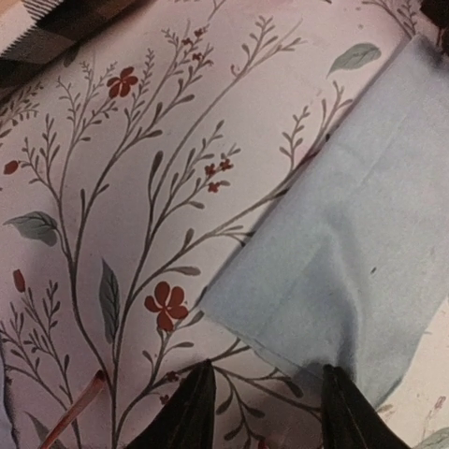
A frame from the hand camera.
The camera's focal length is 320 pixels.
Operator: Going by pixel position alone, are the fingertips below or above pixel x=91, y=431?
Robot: The fingertips appear above pixel x=91, y=431 in the photo.
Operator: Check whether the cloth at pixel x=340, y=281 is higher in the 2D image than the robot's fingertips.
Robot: Yes.
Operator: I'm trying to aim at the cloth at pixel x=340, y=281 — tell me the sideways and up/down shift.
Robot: Go 0.9 in to the right and 1.0 in up.
